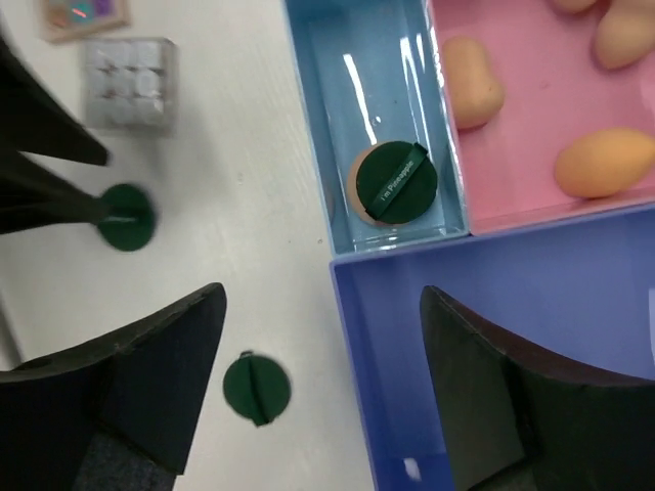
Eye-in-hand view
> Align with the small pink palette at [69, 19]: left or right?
left
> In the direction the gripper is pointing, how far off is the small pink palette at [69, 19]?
24.5 cm
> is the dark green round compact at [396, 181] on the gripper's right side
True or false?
true
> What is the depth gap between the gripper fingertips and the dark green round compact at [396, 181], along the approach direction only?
11.1 cm
